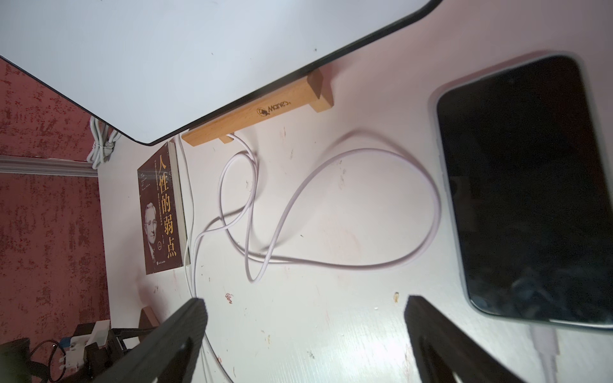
**Question:** the book at column 162, row 218 less than 90 centimetres from the end effector fingertips
**Answer:** yes

**Question:** the whiteboard at column 156, row 64 less than 60 centimetres from the end effector fingertips
**Answer:** yes

